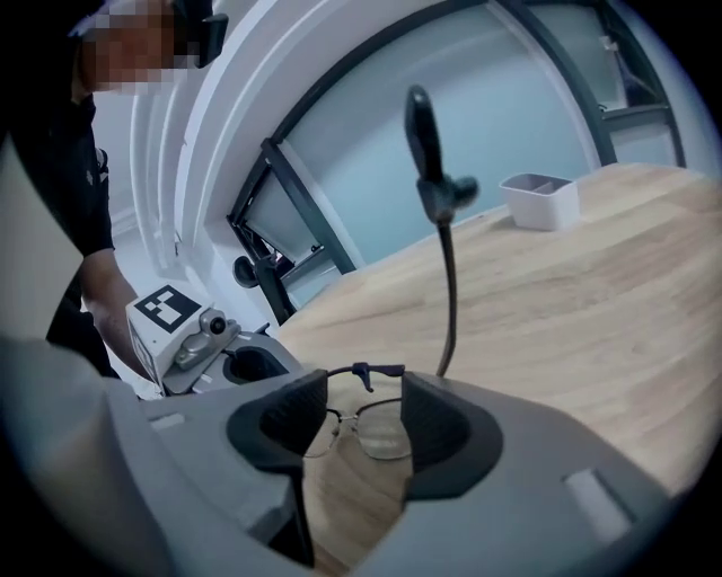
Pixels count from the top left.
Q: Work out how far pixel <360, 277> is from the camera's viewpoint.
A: 62.3 centimetres.
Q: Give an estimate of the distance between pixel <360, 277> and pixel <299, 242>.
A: 126.9 centimetres.
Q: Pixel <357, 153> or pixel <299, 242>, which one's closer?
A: Pixel <357, 153>.
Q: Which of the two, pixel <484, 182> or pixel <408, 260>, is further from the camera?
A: Pixel <484, 182>.
